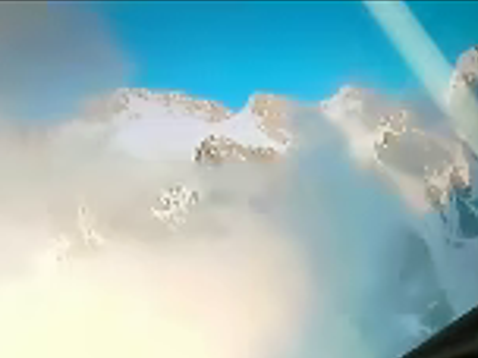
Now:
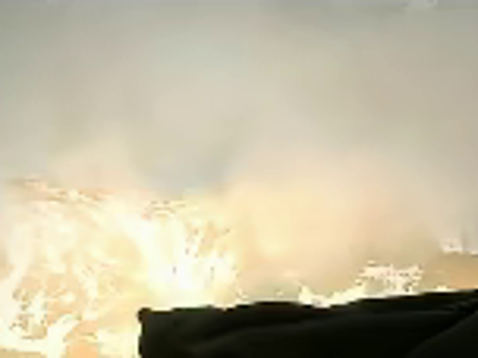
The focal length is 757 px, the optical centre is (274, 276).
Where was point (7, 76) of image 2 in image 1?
out of view
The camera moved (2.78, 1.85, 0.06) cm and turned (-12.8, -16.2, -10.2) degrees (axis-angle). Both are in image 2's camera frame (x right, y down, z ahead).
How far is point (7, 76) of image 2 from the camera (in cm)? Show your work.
Same point in image 1: out of view, so can't triangulate
Depth by eye ≈ 47.2 cm
